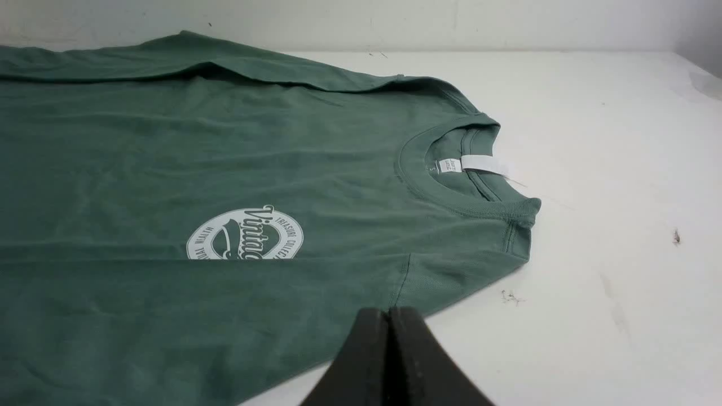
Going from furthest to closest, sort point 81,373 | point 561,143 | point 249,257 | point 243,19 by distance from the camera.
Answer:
1. point 243,19
2. point 561,143
3. point 249,257
4. point 81,373

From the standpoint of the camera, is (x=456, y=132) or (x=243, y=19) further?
(x=243, y=19)

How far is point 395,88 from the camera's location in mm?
616

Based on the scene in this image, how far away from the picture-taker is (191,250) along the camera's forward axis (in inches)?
14.26

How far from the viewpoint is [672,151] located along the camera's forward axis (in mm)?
498

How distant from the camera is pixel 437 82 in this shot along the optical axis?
1.968 ft

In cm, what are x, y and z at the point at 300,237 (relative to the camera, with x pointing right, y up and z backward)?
(-5.3, -1.8, -37.9)

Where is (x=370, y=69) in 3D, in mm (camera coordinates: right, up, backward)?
(-1, 193, -689)

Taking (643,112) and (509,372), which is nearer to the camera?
(509,372)

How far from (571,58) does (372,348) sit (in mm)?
729

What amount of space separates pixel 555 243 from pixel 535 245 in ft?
0.052

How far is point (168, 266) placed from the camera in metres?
0.348

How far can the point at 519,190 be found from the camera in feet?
1.440

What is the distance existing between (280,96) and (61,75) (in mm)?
272

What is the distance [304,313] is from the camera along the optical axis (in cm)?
31.5

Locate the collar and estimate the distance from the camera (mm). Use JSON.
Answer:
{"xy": [428, 191], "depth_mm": 432}

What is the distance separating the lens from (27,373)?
0.278m

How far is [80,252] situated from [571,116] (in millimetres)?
489
